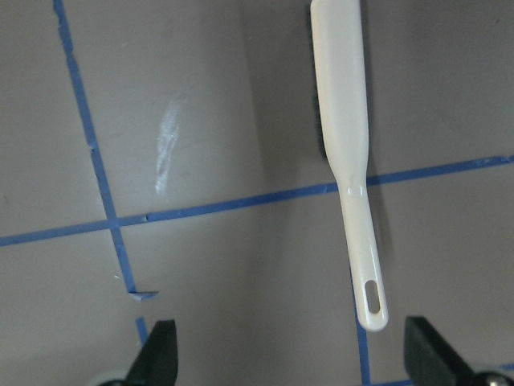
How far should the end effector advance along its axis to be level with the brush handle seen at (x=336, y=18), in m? 0.115 meters more.
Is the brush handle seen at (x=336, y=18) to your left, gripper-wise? no
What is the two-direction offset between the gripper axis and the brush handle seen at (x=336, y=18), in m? You'd move 0.041 meters to the right and 0.169 meters up.
